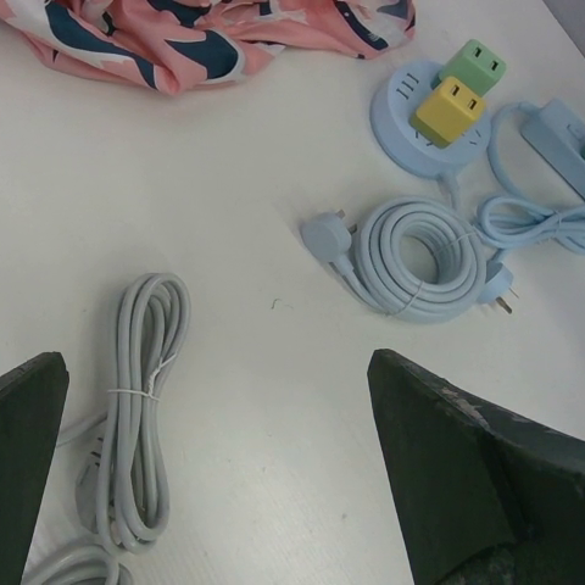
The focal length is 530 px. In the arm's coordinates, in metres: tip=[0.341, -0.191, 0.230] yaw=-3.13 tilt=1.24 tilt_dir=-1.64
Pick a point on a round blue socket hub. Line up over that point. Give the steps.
Round blue socket hub: pixel (429, 161)
Where the gripper would land: (146, 427)
Offset right in the picture ≈ 0.237 m
Offset up in the picture ≈ 0.230 m
Picture right, in the arm's axes = (cos(yaw), sin(yaw)) = (cos(-3.13), sin(-3.13)) = (-1.000, -0.012)
Picture up, in the arm's axes = (-sin(yaw), cos(yaw)) = (0.012, -1.000)
Move = offset right × picture right + offset up × picture up = 0.237 × (-1.000, -0.012) + 0.230 × (0.012, -1.000) = (-0.234, -0.233) m
New position = tip + move = (0.341, -0.191) + (-0.234, -0.233) = (0.107, -0.424) m
Length of the move = √((-0.234)² + (-0.233)²) = 0.330 m
Already lined up (within 0.02 m)? 0.330 ≥ 0.02, so no
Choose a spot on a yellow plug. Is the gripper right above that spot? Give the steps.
Yellow plug: pixel (450, 110)
Where the gripper would land: (146, 427)
Offset right in the picture ≈ 0.229 m
Offset up in the picture ≈ 0.248 m
Picture right, in the arm's axes = (cos(yaw), sin(yaw)) = (cos(-3.13), sin(-3.13)) = (-1.000, -0.012)
Picture up, in the arm's axes = (-sin(yaw), cos(yaw)) = (0.012, -1.000)
Move = offset right × picture right + offset up × picture up = 0.229 × (-1.000, -0.012) + 0.248 × (0.012, -1.000) = (-0.226, -0.251) m
New position = tip + move = (0.341, -0.191) + (-0.226, -0.251) = (0.115, -0.442) m
Length of the move = √((-0.226)² + (-0.251)²) = 0.338 m
Lined up (within 0.02 m)? 0.338 ≥ 0.02, so no
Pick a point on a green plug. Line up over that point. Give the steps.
Green plug: pixel (475, 66)
Where the gripper would land: (146, 427)
Offset right in the picture ≈ 0.254 m
Offset up in the picture ≈ 0.291 m
Picture right, in the arm's axes = (cos(yaw), sin(yaw)) = (cos(-3.13), sin(-3.13)) = (-1.000, -0.012)
Picture up, in the arm's axes = (-sin(yaw), cos(yaw)) = (0.012, -1.000)
Move = offset right × picture right + offset up × picture up = 0.254 × (-1.000, -0.012) + 0.291 × (0.012, -1.000) = (-0.251, -0.294) m
New position = tip + move = (0.341, -0.191) + (-0.251, -0.294) = (0.090, -0.485) m
Length of the move = √((-0.251)² + (-0.294)²) = 0.387 m
Already lined up (within 0.02 m)? 0.387 ≥ 0.02, so no
